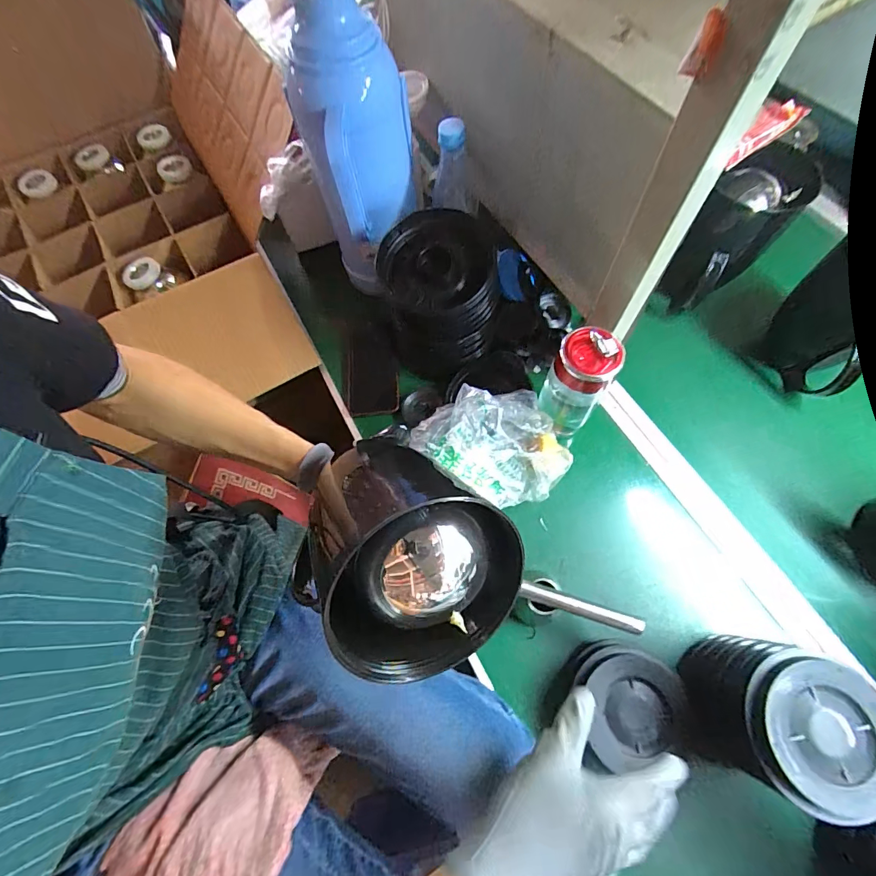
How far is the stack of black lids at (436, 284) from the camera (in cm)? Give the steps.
Opposite edges: (434, 207), (434, 382)
Physical span: about 23.2 cm
Span in the image = 382 - 207 = 175 px
Focal length: about 410 px
Distance from the camera = focal length * physical span / span in the image = 410 * 23.2 / 175 = 54.4 cm
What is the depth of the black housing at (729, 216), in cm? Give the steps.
Opposite edges: (663, 296), (808, 152)
Physical span: about 29.8 cm
Span in the image = sqrt((808 - 663)^2 + (296 - 152)^2) = 204 px
Distance from the camera = focal length * physical span / span in the image = 410 * 29.8 / 204 = 59.9 cm
